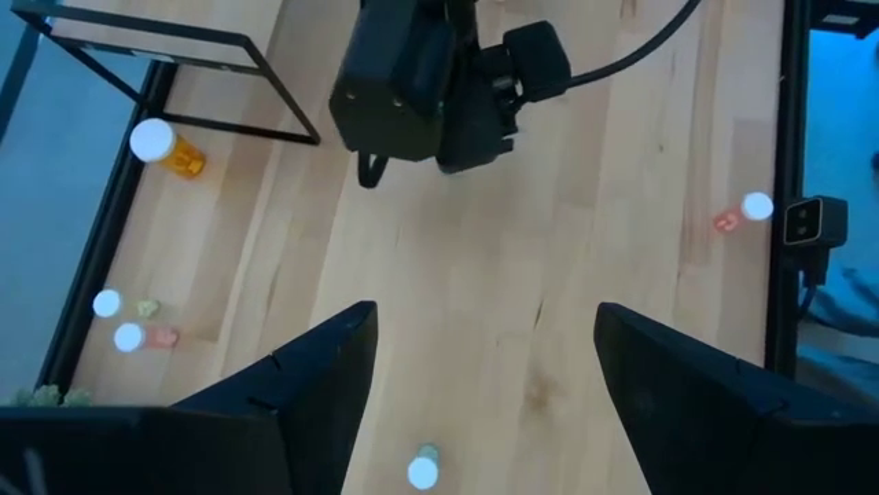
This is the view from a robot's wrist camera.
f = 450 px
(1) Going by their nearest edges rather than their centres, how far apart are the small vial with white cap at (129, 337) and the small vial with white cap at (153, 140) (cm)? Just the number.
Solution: 16.3
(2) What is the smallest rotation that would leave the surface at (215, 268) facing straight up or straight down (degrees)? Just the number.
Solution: 0
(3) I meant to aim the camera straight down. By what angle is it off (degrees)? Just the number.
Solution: 13
